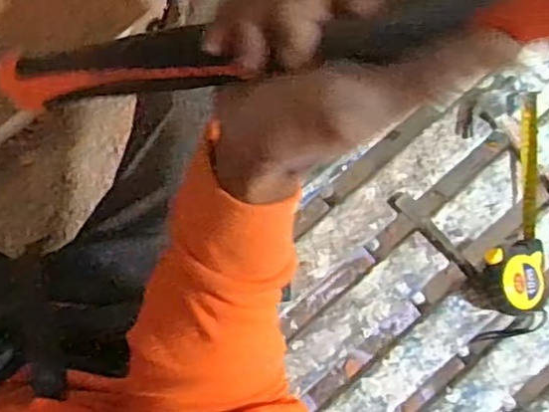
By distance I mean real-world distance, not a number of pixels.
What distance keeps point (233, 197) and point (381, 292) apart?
1.993ft

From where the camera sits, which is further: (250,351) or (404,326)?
(404,326)

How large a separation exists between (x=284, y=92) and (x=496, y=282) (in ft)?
2.175

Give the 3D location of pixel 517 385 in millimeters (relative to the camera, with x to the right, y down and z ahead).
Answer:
(333, 246, 887)

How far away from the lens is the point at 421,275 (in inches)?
34.77

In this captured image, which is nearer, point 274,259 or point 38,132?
point 274,259

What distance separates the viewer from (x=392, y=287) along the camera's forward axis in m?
0.887

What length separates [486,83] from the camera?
0.907m

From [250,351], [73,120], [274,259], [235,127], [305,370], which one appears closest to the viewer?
[235,127]

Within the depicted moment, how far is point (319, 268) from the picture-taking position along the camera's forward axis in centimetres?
87.9

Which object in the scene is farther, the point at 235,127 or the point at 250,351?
the point at 250,351

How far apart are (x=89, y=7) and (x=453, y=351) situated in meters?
0.658

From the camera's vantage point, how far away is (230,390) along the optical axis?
0.401 m

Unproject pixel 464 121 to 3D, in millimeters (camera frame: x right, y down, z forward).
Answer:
(266, -117, 906)

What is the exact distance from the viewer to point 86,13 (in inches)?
32.17

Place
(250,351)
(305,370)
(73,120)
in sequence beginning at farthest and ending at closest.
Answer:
1. (73,120)
2. (305,370)
3. (250,351)

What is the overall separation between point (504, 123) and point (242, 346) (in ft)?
2.130

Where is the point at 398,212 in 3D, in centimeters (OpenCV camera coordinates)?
(17.0, 0.9, 89.4)

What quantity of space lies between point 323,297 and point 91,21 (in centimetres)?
46.7

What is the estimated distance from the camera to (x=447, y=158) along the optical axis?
913mm

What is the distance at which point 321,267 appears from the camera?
87.9 cm

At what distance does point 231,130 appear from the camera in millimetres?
301

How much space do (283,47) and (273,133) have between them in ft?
0.124
